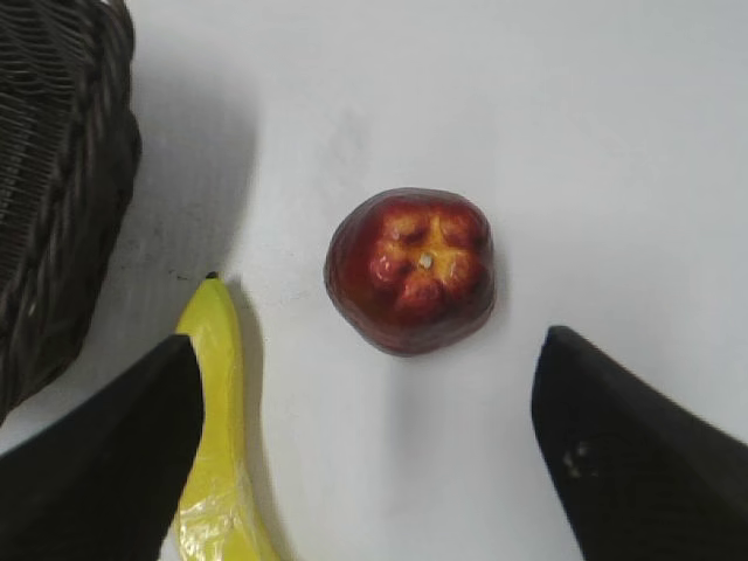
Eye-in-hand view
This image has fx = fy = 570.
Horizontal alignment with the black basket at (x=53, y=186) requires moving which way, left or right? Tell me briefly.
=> Left, judging by the image.
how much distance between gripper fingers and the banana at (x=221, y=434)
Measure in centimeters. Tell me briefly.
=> About 13.5 cm from the banana at (x=221, y=434).
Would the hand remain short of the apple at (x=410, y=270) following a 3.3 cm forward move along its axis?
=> Yes
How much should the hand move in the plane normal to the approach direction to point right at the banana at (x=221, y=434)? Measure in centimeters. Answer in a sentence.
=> You'd move 5.9 cm left and 8.8 cm down.
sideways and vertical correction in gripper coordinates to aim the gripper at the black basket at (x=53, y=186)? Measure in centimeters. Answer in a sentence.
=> Shift 9.1 cm left and 2.3 cm up.
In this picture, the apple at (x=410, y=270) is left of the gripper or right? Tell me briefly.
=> Right, no doubt.
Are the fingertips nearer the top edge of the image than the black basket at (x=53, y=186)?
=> No.
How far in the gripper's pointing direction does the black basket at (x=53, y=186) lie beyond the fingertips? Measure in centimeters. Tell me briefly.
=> About 6.4 cm along the axis.
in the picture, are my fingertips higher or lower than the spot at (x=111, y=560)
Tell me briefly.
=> The fingertips are higher in the picture.
